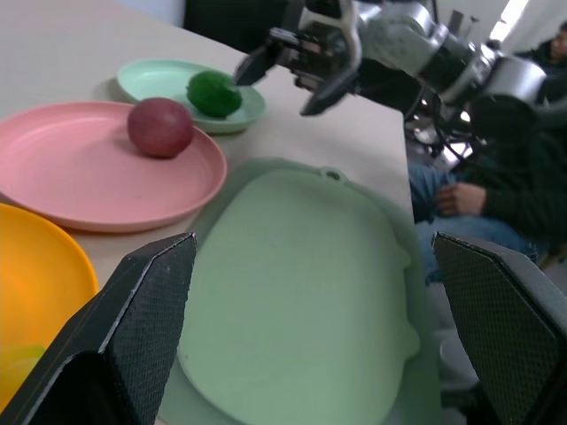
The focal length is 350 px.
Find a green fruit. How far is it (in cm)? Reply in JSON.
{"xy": [213, 93], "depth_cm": 43.1}
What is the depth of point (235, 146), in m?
0.415
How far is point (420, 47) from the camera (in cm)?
34.6
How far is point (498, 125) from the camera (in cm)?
36.5
